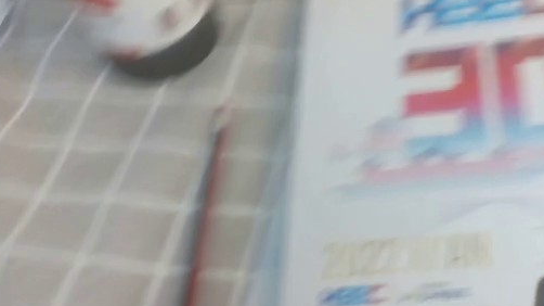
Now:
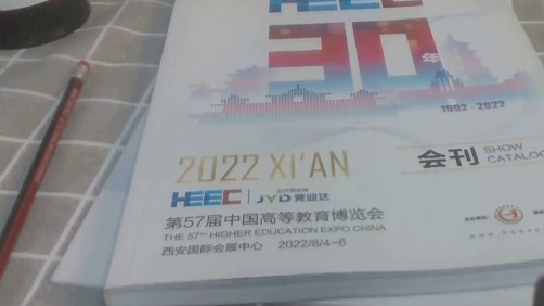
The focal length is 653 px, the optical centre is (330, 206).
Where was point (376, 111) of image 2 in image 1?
[514, 176]
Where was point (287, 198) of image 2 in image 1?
[429, 295]
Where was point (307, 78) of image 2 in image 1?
[444, 131]
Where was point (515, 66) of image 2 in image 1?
out of view
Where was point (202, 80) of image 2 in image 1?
[335, 139]
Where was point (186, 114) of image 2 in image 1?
[326, 185]
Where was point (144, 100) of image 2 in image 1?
[280, 152]
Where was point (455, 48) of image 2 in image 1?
out of view
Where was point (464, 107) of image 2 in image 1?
out of view
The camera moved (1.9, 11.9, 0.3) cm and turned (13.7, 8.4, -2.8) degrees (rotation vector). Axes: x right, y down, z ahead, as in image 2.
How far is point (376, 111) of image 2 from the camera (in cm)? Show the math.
Match in image 1: (514, 176)
Lens distortion: small
Without the rotation = (514, 176) rotated by (-13.7, -8.4, 2.8) degrees = (414, 339)
Shift in y = 339 - 111 = 228 px
Pixels from centre = 339 - 206 = 133 px
Depth = (focal length × move down - pixels from centre × move ahead) / shift = (653 × 11.9 - 133 × 0.3) / 228 = (7770.7 - 39.9) / 228 = 7730.8 / 228 = 33.9 cm
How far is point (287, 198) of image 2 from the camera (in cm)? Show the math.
Match in image 1: (429, 295)
Lens distortion: small
Without the rotation = (429, 295) rotated by (-13.7, -8.4, 2.8) degrees = (327, 464)
Shift in y = 464 - 198 = 266 px
Pixels from centre = 464 - 206 = 258 px
Depth = (focal length × move down - pixels from centre × move ahead) / shift = (653 × 11.9 - 258 × 0.3) / 266 = (7770.7 - 77.4) / 266 = 7693.3 / 266 = 28.9 cm
